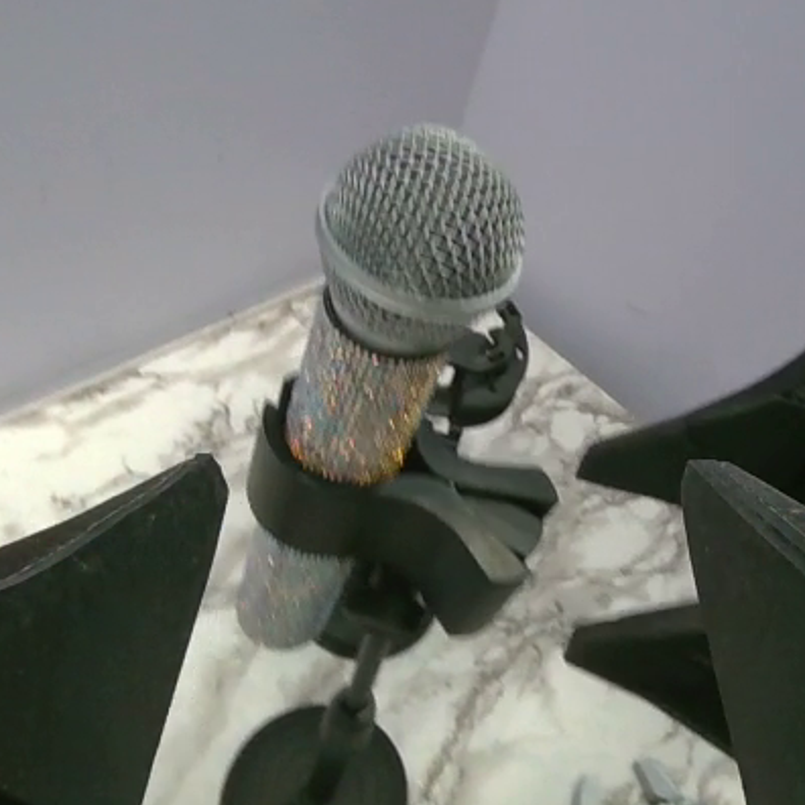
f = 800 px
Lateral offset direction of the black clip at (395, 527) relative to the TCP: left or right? Left.
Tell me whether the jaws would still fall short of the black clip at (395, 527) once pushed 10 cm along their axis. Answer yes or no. No.
